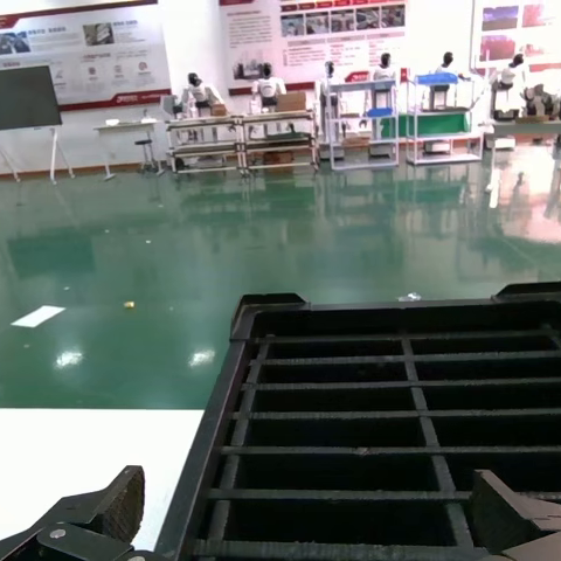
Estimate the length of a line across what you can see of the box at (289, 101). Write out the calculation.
Actual size ≈ 35.4 cm
Edge pixels: (278, 102), (306, 100)
Size in pixels = sqrt((306 - 278)^2 + (102 - 100)^2) = 28 px
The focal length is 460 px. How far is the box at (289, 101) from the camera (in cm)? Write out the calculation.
Distance = focal length * actual size / size in pixels = 460 * 35.4 / 28 = 581.6 cm
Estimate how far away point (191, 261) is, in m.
3.275
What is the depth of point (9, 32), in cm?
610.6
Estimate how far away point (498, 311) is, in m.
0.454
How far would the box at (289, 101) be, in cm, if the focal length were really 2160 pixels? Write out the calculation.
Distance = focal length * actual size / size in pixels = 2160 * 35.4 / 28 = 2730.9 cm
